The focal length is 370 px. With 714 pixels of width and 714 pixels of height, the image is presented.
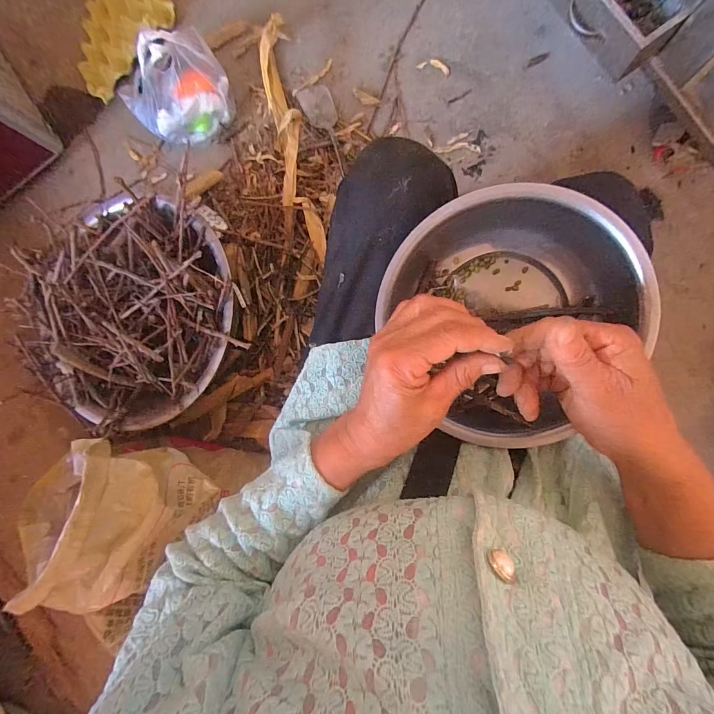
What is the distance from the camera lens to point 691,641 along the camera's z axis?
0.267 meters

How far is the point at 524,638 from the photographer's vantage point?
0.567 feet

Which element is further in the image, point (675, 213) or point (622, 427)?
point (675, 213)

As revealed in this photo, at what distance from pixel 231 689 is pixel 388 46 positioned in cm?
96.0

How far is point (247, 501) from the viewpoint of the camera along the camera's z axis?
0.294 m

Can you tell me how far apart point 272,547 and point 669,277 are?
32.46 inches

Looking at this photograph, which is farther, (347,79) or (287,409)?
(347,79)

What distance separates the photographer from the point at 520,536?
0.219 metres

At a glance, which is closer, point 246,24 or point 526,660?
point 526,660

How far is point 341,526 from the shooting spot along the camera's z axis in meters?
0.253

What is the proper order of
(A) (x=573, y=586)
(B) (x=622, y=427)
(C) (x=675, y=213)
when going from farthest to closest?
(C) (x=675, y=213), (B) (x=622, y=427), (A) (x=573, y=586)

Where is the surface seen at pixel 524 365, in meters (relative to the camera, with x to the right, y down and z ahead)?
(0.118, 0.006, 0.260)

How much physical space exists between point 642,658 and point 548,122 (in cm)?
82.8

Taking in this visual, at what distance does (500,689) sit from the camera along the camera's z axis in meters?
0.147

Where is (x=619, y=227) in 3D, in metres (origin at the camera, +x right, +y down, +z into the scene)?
(0.184, -0.091, 0.258)

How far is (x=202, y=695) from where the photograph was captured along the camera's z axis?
0.175 meters

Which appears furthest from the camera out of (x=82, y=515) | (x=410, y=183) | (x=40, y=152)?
(x=40, y=152)

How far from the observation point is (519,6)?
2.316 ft

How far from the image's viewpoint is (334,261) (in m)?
0.335

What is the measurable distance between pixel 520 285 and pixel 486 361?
0.133m

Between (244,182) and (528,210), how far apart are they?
24.38 inches

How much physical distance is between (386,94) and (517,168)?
0.968 ft

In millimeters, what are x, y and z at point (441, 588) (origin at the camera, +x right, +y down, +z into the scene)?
(45, 122, 195)
